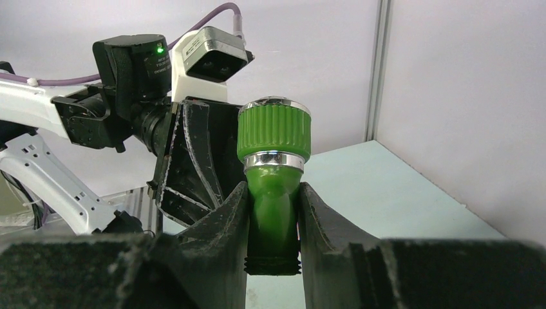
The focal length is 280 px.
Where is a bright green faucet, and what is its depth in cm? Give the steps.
Position in the image: (273, 143)
Opposite edges: (273, 96), (273, 274)
Span in the image = 274 - 96 = 178 px
Physical span ~ 7.7 cm
Distance from the camera = focal length * physical span / span in the image = 280 * 7.7 / 178 = 12.1 cm
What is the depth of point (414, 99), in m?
0.756
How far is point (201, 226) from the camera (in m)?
0.089
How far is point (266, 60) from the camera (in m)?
0.753
